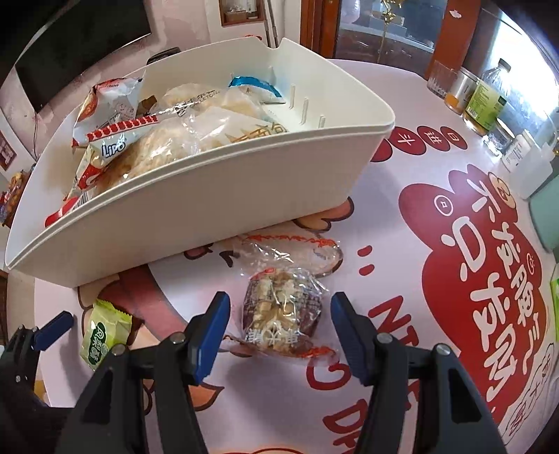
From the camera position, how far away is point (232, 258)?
15.1 cm

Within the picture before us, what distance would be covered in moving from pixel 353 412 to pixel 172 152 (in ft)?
0.696

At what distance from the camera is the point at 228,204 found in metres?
0.111

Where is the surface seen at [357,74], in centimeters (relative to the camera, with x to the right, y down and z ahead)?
(14.9, -32.1, 30.1)

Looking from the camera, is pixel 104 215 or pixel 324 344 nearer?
pixel 104 215

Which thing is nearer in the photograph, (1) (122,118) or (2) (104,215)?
(2) (104,215)

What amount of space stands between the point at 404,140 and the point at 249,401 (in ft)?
0.993

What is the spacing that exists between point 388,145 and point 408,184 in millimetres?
58

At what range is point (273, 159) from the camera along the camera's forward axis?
8.9 cm

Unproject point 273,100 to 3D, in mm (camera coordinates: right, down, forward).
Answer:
(-9, -177, 229)

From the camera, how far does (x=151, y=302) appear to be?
0.136 metres

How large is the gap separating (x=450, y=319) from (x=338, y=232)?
12.4 cm

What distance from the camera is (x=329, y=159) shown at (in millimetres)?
101

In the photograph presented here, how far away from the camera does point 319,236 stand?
0.516ft

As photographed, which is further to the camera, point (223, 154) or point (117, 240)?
point (117, 240)

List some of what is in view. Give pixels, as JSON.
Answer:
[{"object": "clear-wrapped brown nut snack", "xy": [283, 311]}, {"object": "tablecloth", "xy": [472, 244]}, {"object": "teal container", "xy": [545, 213]}]

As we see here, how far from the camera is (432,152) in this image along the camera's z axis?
8.15 inches

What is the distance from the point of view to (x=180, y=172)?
0.248ft
